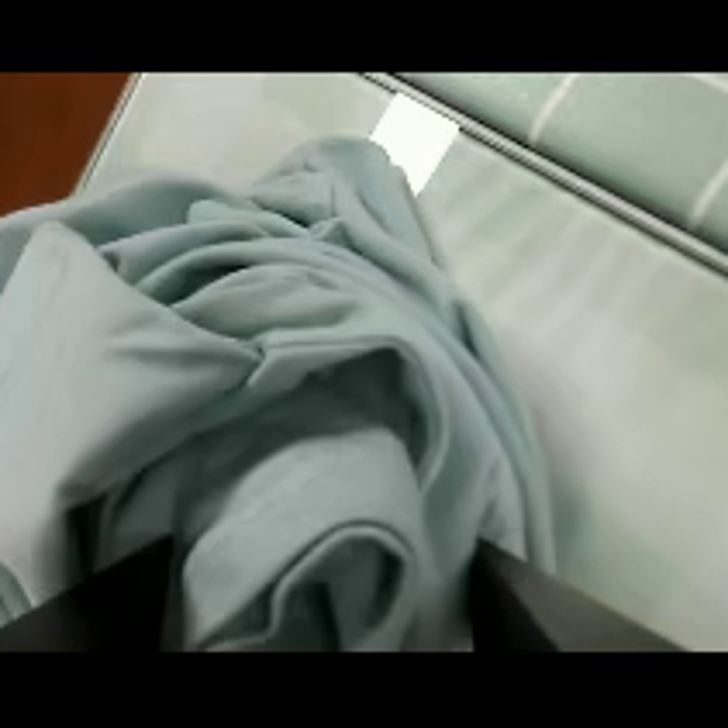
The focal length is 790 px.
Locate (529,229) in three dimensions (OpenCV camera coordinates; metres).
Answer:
(0.047, -0.038, 0.233)

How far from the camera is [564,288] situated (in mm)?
219

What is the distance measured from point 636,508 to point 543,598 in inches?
2.28

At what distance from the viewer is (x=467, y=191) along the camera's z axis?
9.69 inches

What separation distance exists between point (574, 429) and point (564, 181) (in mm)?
71

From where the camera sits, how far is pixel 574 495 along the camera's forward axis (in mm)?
212

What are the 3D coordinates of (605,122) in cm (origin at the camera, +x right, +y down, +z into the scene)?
(6.6, -6.6, 22.6)

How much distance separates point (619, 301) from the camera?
0.210 metres

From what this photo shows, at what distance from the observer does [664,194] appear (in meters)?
0.215

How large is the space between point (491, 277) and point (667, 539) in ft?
0.285

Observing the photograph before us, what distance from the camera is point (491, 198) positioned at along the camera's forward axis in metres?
0.241

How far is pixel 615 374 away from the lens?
207 mm

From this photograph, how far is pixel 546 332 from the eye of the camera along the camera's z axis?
0.225m

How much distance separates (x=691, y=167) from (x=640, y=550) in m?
0.098

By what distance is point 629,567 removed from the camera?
0.201 meters

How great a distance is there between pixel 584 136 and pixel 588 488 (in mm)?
97

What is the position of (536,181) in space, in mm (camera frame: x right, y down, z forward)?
(49, -53, 235)

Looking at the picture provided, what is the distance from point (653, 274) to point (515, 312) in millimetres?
37
